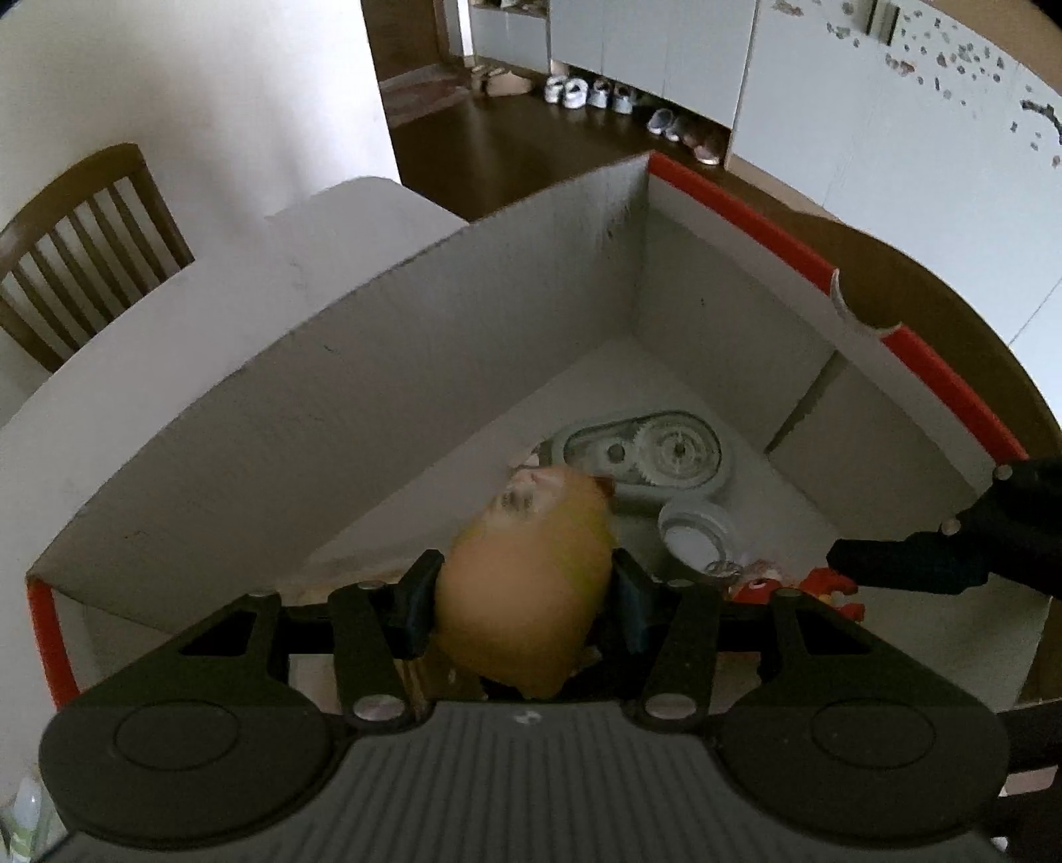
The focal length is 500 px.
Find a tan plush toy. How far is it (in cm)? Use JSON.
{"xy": [522, 585], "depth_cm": 11.9}
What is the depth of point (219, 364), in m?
0.27
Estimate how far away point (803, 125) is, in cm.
118.9
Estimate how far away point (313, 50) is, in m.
0.69
